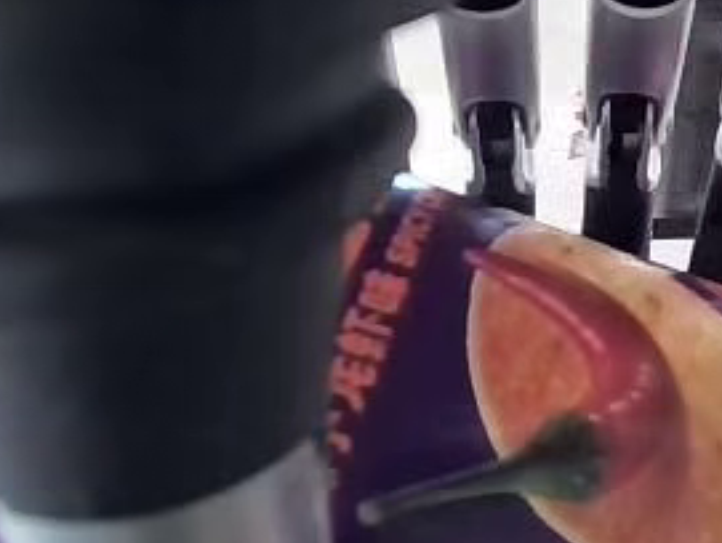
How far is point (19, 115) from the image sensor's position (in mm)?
48

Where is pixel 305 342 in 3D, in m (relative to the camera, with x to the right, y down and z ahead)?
(-0.004, 0.006, 0.064)

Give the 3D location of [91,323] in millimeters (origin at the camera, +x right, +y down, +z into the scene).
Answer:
(-17, 3, 55)

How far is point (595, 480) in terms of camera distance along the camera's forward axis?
8.9 cm

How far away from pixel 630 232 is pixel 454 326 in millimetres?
77

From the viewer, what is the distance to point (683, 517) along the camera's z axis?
3.43 inches

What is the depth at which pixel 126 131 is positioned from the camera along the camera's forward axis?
49 mm

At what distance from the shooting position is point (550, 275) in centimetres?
9.9

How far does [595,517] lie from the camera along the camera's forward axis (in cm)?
8.8

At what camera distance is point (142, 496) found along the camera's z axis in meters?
0.06

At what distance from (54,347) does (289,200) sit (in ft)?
0.06

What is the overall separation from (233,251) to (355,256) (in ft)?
0.13

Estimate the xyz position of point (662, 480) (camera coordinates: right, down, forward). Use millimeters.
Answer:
(35, 24, 88)

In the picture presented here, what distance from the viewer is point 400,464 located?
9.1 cm

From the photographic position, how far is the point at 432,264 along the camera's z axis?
0.10 metres

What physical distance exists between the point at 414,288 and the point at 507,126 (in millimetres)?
59
